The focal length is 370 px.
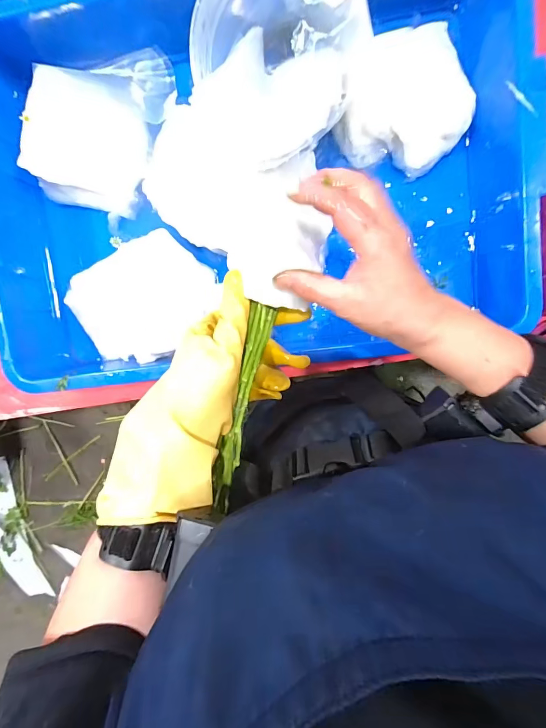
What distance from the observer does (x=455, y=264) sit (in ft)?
1.530

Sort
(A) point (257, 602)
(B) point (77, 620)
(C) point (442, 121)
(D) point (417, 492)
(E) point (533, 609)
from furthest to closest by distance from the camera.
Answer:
(C) point (442, 121) > (B) point (77, 620) > (D) point (417, 492) > (A) point (257, 602) > (E) point (533, 609)

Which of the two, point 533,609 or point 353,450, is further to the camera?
point 353,450

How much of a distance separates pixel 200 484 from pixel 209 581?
0.111m

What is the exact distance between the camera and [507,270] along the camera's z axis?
0.393 m

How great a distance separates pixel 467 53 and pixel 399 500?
1.693 feet

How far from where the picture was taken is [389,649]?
123 mm

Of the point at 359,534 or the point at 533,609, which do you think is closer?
the point at 533,609

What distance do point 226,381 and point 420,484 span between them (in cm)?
16.6

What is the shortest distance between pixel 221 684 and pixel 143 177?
0.508m

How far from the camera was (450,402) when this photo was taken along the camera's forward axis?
0.966 ft

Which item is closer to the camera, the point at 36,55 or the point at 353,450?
the point at 353,450

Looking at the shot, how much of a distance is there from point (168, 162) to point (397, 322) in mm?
372

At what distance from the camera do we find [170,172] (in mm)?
470

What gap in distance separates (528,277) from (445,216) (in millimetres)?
145

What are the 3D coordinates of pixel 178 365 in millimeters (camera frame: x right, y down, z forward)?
(-78, 1, 307)

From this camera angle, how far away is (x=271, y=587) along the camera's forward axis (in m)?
0.158

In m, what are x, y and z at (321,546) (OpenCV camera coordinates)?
(0.022, 0.083, 0.169)

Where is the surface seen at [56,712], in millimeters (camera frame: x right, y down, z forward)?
(-124, 199, 212)

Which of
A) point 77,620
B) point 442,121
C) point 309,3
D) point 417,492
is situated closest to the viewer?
point 417,492

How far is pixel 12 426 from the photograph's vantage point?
4.792ft

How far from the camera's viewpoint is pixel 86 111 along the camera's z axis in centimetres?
44.1

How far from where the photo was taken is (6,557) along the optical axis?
5.036 ft
